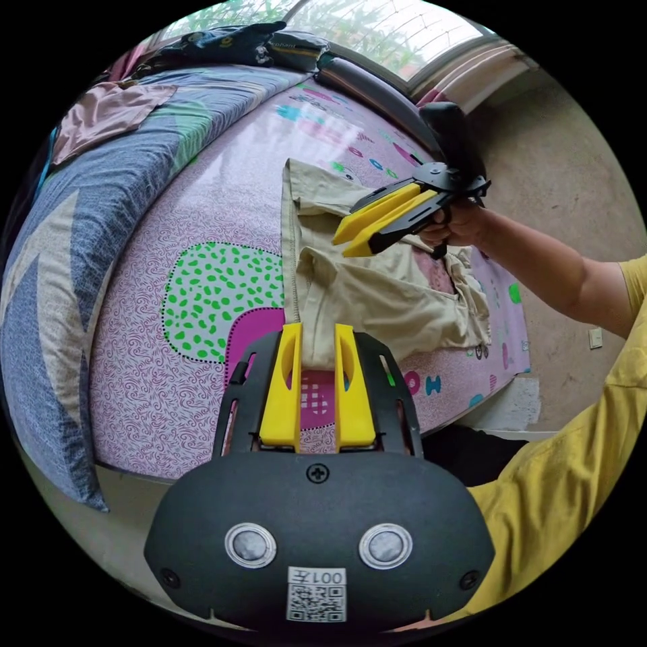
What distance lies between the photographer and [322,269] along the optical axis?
235 millimetres

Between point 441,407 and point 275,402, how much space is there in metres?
0.39

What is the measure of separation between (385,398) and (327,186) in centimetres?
36.3

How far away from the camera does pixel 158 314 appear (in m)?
0.15

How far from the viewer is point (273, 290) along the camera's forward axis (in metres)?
0.21

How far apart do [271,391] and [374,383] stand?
46 mm

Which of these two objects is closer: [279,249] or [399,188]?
[399,188]

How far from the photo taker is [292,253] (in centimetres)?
23.4

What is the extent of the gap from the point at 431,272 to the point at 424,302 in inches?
4.29

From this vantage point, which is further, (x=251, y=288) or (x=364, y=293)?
(x=364, y=293)

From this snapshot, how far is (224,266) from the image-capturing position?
0.19 meters

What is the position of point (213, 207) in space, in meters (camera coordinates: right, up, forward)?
(-0.148, 0.161, 0.194)

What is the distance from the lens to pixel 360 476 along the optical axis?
0.149 ft

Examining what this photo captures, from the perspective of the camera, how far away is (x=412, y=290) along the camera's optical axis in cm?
32.9

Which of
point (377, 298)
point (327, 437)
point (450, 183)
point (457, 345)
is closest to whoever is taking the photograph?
point (450, 183)

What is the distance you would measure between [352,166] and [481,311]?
55.4 cm

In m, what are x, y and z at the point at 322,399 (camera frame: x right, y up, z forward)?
(-0.004, -0.083, 0.218)

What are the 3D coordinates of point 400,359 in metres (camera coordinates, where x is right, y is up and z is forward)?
(0.119, -0.048, 0.284)

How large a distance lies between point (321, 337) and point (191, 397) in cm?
15.4

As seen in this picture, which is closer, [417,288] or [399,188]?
[399,188]

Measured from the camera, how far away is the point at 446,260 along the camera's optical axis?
43.3cm

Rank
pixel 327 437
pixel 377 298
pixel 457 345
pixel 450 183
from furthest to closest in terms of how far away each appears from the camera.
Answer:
pixel 457 345 → pixel 377 298 → pixel 327 437 → pixel 450 183

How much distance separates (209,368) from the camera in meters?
0.17
